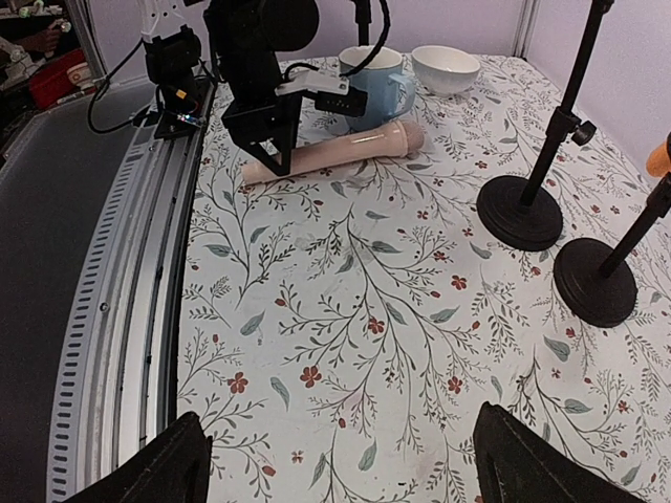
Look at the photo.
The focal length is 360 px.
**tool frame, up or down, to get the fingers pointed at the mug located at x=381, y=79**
In the gripper's own frame, the vertical direction toward the mug located at x=381, y=79 is up.

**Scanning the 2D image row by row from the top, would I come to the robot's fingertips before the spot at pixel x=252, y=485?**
Yes.

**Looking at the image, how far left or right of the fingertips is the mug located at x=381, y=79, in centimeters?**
Estimate: 5.5 centimeters to the right.

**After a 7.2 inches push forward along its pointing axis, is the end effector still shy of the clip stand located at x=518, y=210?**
Yes

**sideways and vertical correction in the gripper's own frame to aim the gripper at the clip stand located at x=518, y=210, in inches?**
To center the clip stand located at x=518, y=210 on the tool axis, the gripper moves 8.1 inches to the right and 1.2 inches down.

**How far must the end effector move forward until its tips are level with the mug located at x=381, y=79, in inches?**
The mug located at x=381, y=79: 15.4 inches.

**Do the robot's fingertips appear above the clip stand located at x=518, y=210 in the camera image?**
No.

